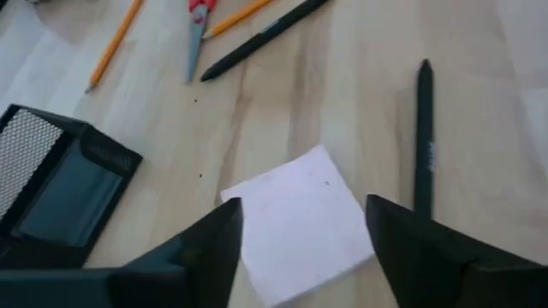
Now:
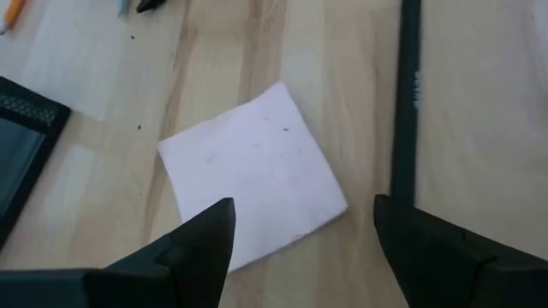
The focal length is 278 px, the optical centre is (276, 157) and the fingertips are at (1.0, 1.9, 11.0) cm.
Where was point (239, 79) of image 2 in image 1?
[286, 140]
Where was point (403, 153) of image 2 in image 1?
[422, 206]
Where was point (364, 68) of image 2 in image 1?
[388, 136]
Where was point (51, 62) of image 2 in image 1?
[127, 115]
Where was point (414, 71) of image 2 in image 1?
[429, 141]
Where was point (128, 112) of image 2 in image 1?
[190, 162]
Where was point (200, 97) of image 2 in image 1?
[254, 154]
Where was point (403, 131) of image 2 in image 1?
[421, 188]
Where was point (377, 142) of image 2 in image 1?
[400, 196]
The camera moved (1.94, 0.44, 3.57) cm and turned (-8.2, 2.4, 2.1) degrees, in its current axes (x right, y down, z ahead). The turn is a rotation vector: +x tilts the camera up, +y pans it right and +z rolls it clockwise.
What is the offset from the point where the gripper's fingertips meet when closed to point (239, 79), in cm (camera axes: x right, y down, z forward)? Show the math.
Same point in image 1: (286, 140)
Lens distortion: small
Corrected for the turn = (286, 140) rotated by (8.2, -2.4, -2.1) degrees = (273, 99)
Parallax in x = 273 - 239 = 34 px
Pixels from centre = 273 - 276 = -3 px
Depth = (focal length · move right - pixels from centre · move ahead) / parallax = (278 · 1.94 - (-3) · 3.57) / 34 = (539.32 - (-10.71)) / 34 = 550.03 / 34 = 16.2 cm
Right of the camera = (x - centre x) · depth / focal length = (239 - 276) · 16.2 / 278 = -2.2 cm
Down from the camera = (y - centre y) · depth / focal length = (79 - 157) · 16.2 / 278 = -4.5 cm
From the fingertips = (right, down, depth) - fingertips = (-2.2, -4.5, 16.2) - (1.0, 1.9, 11.0) = (-3.2, -6.4, 5.2) cm
Would closing now pinch that exact spot? no
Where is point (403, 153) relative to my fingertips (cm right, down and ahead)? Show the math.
Same point in image 1: (422, 206)
Lens distortion: small
Corrected for the turn = (422, 206) rotated by (8.2, -2.4, -2.1) degrees = (407, 160)
Parallax in y = 160 - 153 = 7 px, too small to triangulate
Depth ≈ 12.0 cm
Right of the camera = (x - centre x) · depth / focal length = (403 - 276) · 12.0 / 278 = 5.5 cm
Down from the camera = (y - centre y) · depth / focal length = (153 - 157) · 12.0 / 278 = -0.2 cm
From the fingertips = (right, down, depth) - fingertips = (5.5, -0.2, 12.0) - (1.0, 1.9, 11.0) = (4.5, -2.1, 1.0) cm
Would closing now pinch that exact spot? no
